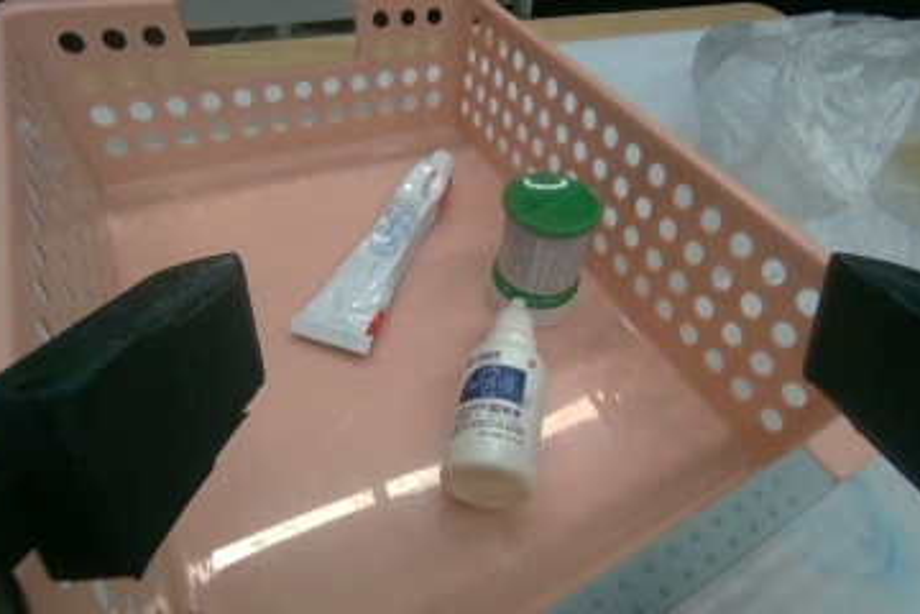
**Question:** Measure the width of the white dropper bottle from the image. Roughly is fine. Use a full sentence.
**Answer:** Measured across, the white dropper bottle comes to 26 mm.

**Question:** The basket or the white dropper bottle, farther from camera? Use a full sentence.
**Answer:** Ranking the basket and the white dropper bottle by depth, the farther comes out as the basket.

**Question:** Compute the depth of the small tube at column 338, row 321 in camera coordinates. Roughly is fine. Use a full sentence.
**Answer:** From the lens, the small tube at column 338, row 321 is about 221 mm away.

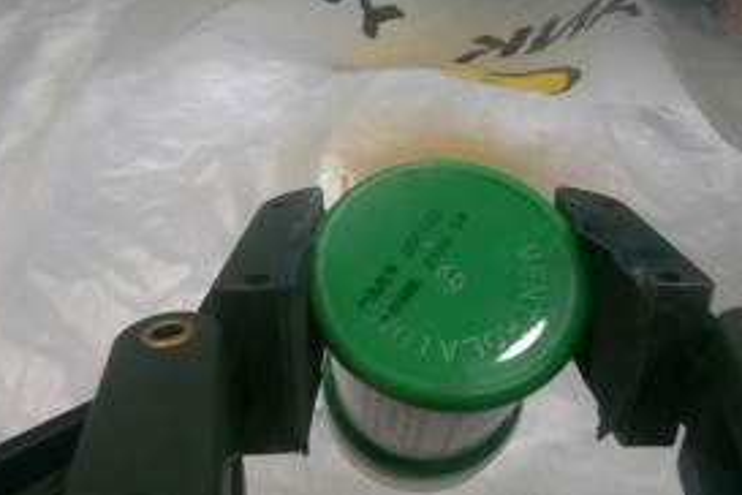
**Question:** Measure the width of the lid at column 449, row 292 from the image. Roughly is fine. Use a full sentence.
**Answer:** Measured across, the lid at column 449, row 292 comes to 34 mm.

**Question:** Compute the depth of the lid at column 449, row 292 in camera coordinates. Roughly is fine. Use a full sentence.
**Answer:** From the lens, the lid at column 449, row 292 is about 73 mm away.

